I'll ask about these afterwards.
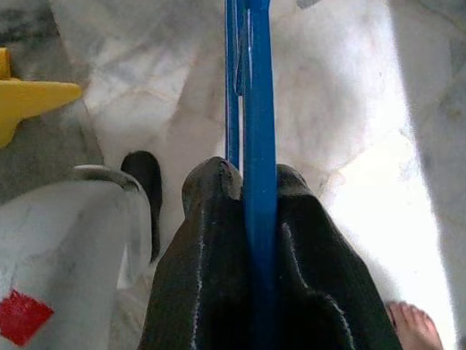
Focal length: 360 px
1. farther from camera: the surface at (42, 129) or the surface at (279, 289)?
surface at (42, 129)
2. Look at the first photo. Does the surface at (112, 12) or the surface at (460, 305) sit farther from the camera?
surface at (460, 305)
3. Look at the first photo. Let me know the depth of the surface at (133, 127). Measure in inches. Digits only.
24.9
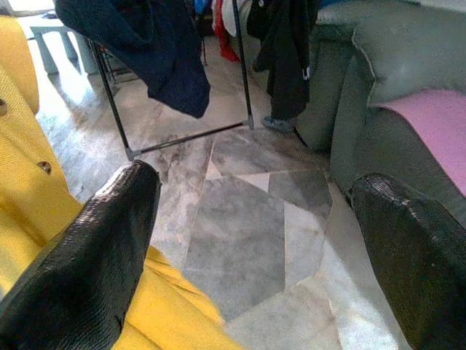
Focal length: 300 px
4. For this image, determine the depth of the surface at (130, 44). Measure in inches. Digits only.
21.3
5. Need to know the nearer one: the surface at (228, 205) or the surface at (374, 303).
surface at (374, 303)
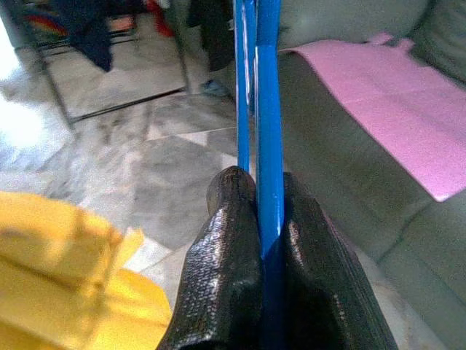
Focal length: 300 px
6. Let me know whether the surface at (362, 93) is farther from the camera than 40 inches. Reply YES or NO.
NO
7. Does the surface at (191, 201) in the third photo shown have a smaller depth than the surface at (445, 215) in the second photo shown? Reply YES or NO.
NO
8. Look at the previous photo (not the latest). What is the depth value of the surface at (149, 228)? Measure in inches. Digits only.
3.6
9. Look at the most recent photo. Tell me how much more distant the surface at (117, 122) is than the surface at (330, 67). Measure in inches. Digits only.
19.8
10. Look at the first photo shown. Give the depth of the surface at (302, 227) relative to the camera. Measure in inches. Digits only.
2.5
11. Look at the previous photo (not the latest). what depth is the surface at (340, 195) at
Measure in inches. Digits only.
42.5
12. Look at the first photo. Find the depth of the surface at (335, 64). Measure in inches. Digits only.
26.2
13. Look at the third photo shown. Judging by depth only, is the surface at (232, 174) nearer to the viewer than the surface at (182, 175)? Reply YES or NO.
YES
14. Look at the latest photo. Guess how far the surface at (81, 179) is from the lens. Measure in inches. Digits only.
40.9
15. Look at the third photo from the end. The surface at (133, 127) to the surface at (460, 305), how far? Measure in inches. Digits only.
28.6
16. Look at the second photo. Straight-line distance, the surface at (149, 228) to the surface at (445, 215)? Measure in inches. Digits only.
3.1
